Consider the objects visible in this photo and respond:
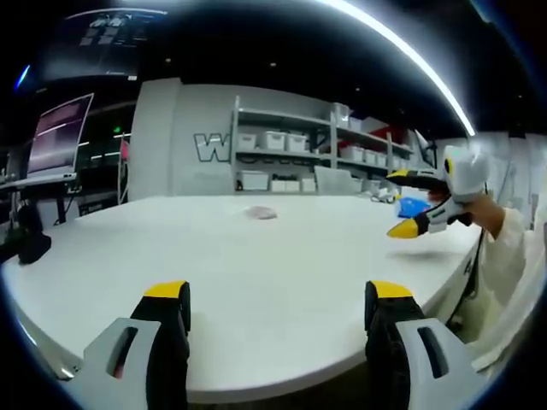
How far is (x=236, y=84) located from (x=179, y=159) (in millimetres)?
1610

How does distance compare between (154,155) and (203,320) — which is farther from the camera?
(154,155)

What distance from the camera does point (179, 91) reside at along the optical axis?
7.429 feet

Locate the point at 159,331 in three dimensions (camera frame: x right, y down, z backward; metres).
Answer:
(-0.051, 0.056, -0.052)

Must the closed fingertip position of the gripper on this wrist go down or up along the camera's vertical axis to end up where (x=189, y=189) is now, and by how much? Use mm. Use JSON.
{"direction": "up", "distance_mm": 177}

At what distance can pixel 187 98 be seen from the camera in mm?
2359

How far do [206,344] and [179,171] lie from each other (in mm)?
2828

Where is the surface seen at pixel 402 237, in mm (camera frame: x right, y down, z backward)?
(180, 47, -211)

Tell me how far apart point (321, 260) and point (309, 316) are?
0.11 m

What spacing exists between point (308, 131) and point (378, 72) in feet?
5.61

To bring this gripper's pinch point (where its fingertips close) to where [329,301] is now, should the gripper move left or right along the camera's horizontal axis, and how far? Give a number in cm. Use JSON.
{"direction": "right", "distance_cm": 4.7}

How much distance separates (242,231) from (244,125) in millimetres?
2693

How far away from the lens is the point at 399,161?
3.01 meters

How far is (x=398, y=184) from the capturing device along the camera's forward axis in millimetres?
291

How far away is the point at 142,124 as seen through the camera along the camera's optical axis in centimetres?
197.8

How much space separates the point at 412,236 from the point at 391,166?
344.3 cm

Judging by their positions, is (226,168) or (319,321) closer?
(319,321)

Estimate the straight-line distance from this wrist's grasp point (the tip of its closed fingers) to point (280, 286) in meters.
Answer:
0.05

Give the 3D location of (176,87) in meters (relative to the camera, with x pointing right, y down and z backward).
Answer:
(-1.577, -1.831, -2.104)

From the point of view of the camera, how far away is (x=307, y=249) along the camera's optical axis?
10.19 inches

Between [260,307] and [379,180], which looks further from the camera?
[379,180]

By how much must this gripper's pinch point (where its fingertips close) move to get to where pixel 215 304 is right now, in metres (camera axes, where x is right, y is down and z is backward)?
(-0.047, 0.031, -0.001)

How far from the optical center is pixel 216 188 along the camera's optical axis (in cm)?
146.9

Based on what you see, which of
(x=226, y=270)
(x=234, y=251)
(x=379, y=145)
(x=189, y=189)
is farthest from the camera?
(x=379, y=145)

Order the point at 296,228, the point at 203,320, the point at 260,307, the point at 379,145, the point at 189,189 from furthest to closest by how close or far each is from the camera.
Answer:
the point at 379,145 → the point at 189,189 → the point at 296,228 → the point at 260,307 → the point at 203,320

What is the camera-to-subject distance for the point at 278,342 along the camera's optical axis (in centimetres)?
8.9

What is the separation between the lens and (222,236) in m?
0.31
